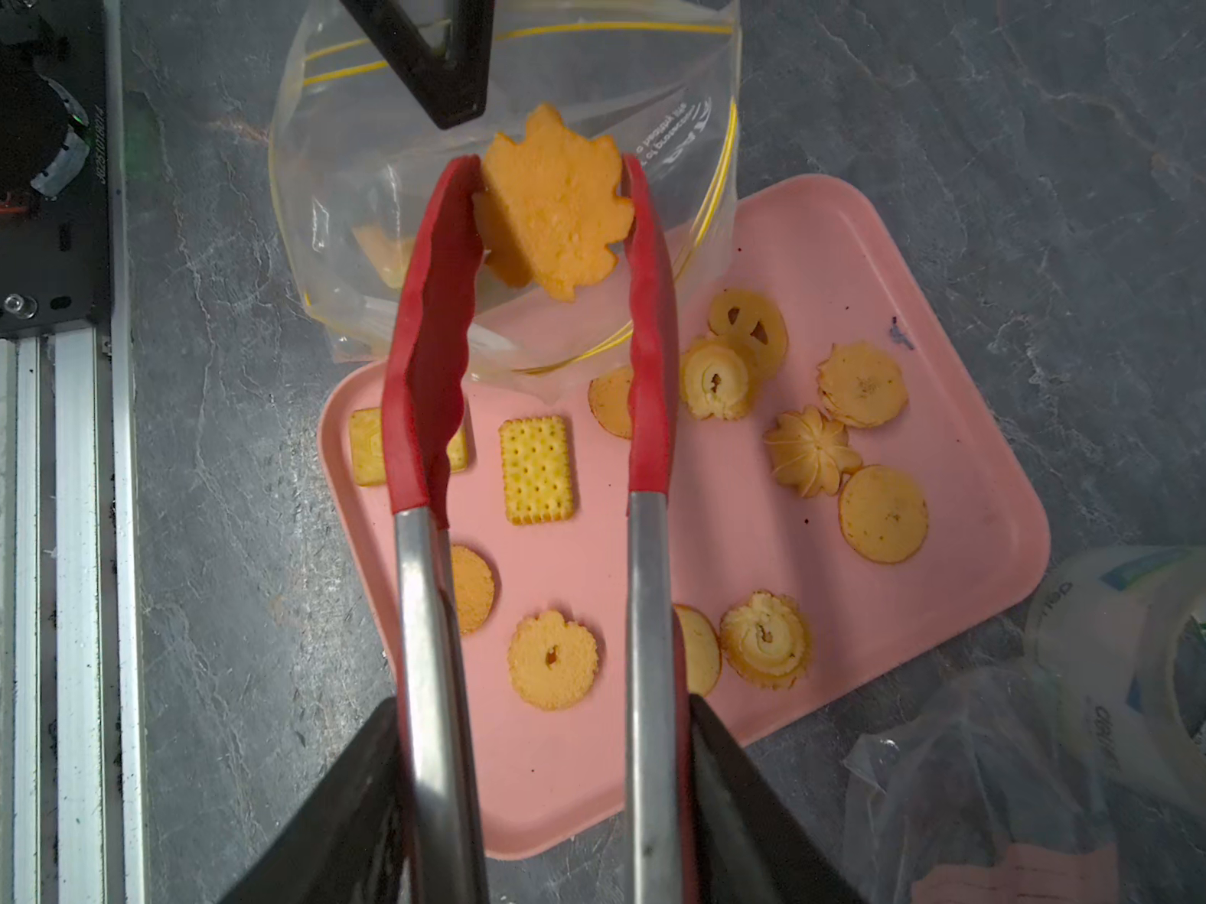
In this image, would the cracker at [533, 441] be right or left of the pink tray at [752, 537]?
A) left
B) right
A
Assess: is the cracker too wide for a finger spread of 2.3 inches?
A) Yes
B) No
B
